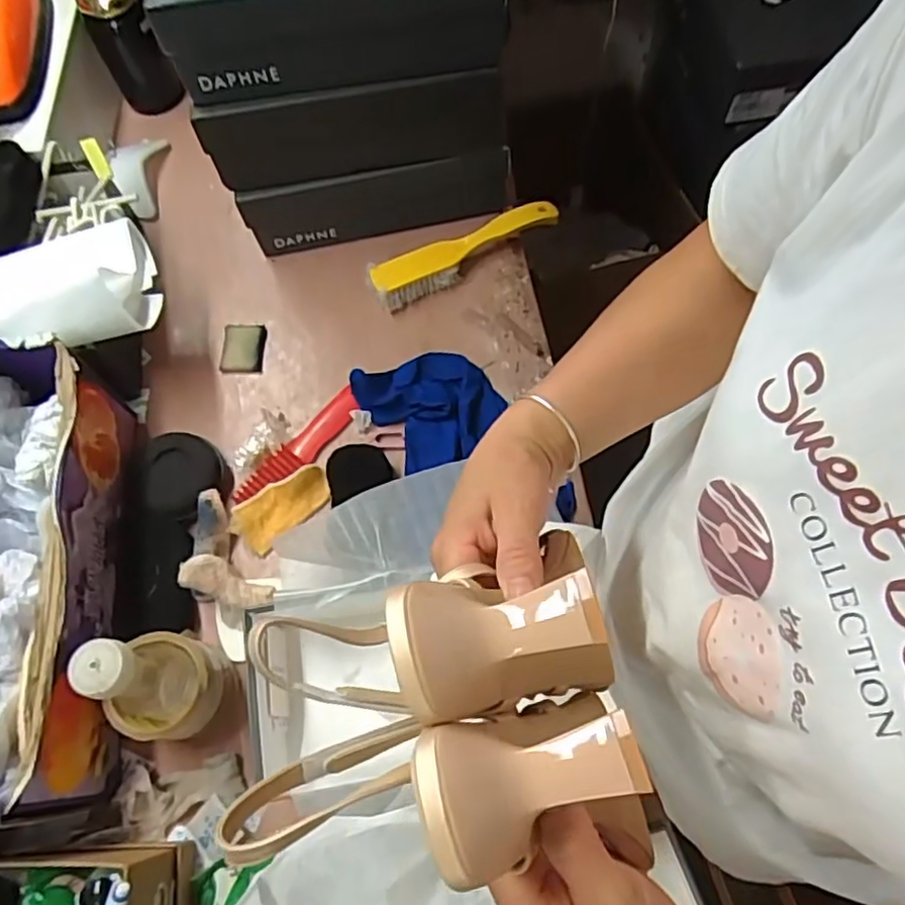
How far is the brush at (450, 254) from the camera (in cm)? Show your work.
Edge pixels: (376, 292), (555, 205)
Actual span parallel to the image plane ~ 22.7 cm
Apparent span = sqrt((555 - 376)**2 + (292 - 205)**2) = 199 px
Focal length ~ 670 px
Distance from the camera = focal length * actual span / apparent span = 670 * 22.7 / 199 = 76.4 cm
